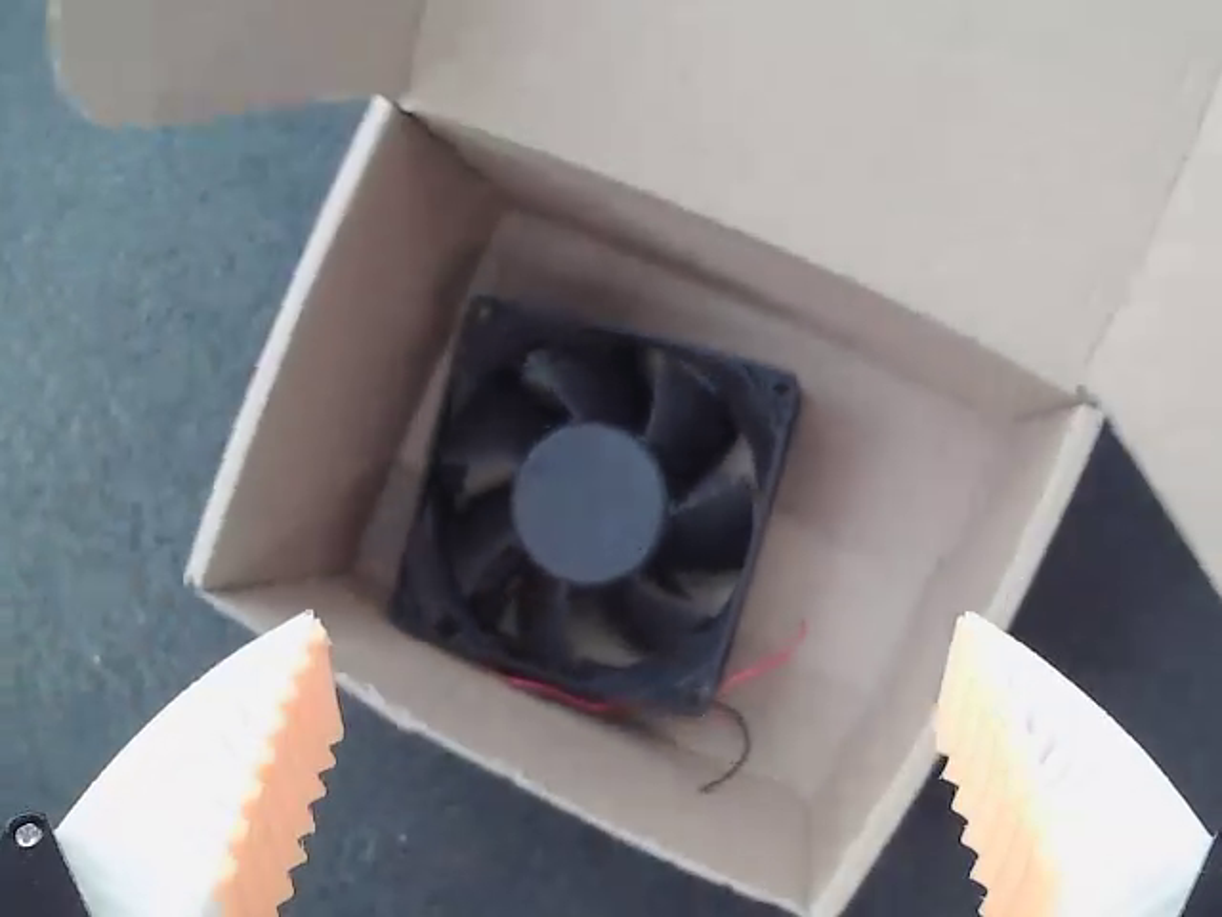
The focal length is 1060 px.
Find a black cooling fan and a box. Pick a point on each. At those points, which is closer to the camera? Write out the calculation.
Black cooling fan: at (604, 463), depth ≈ 27.9 cm
Box: at (948, 209), depth ≈ 19.2 cm
Depths: 19.2 < 27.9
Closer to the camera: box
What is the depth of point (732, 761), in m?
0.30
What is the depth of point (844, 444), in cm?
29.5
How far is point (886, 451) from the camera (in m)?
0.29
